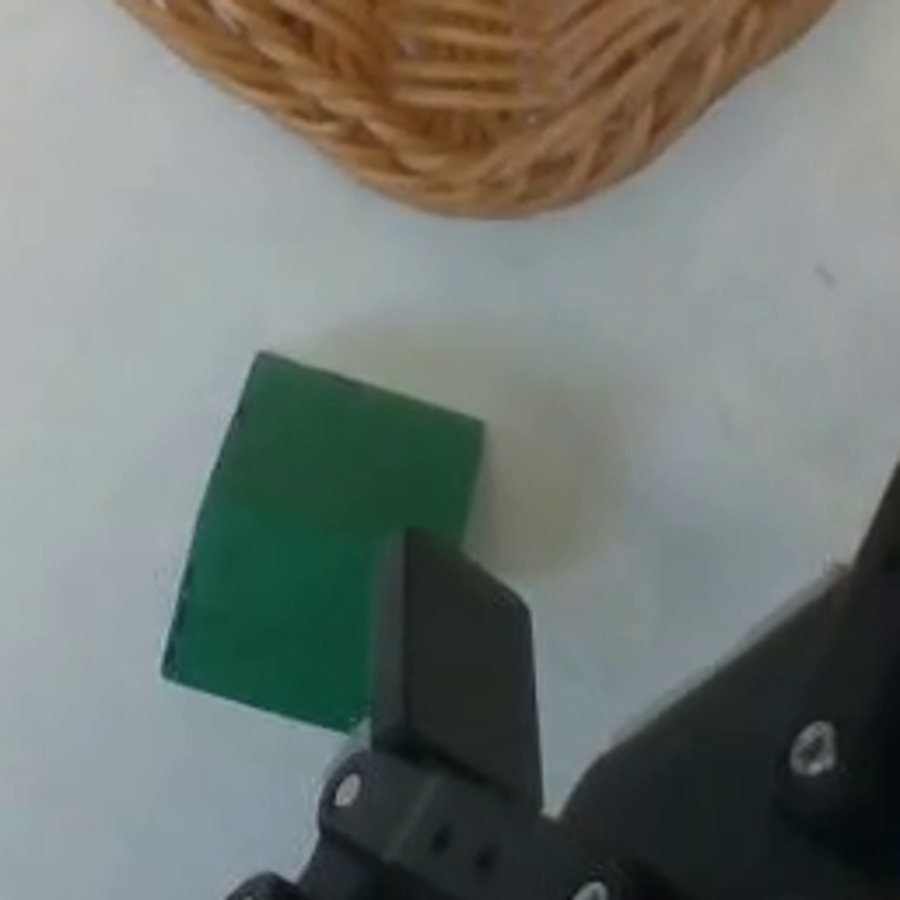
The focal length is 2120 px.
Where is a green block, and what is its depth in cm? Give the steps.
Position in the image: (334, 460)
Endpoints: (272, 713), (373, 389)
Apparent size = √((373 - 272)² + (713 - 389)²) = 339 px
Real size ≈ 6.8 cm
Distance = focal length × real size / apparent size = 2120 × 6.8 / 339 = 42.5 cm
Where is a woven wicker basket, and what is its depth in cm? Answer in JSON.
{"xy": [499, 19], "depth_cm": 34.0}
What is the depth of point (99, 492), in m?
0.46
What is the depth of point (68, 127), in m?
0.41
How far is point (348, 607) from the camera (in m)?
0.40
